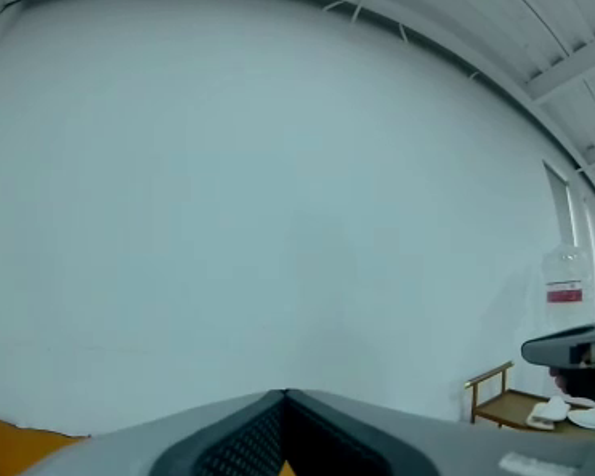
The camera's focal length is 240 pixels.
[request] For this image, is the point at <457, 215> less than 70 inches away from the camera? (yes/no)
[reply] Yes.
[request] From where this photo was taken, how far away is the point at <337, 148>?
[reply] 38.5 inches.
[request] What's the depth of the point at <461, 306> in this frame?
[reply] 38.1 inches.
[request] Camera distance of the point at <53, 223>?
[reply] 22.4 inches.
[request] Now find how far the point at <53, 223> is from the point at <433, 250>.
[reply] 56.7 inches.
[request] Estimate how far from the lens the point at <77, 375> is.
[reply] 18.0 inches.
[request] In this picture, how far from the camera is the point at <433, 250>?
[reply] 39.1 inches.
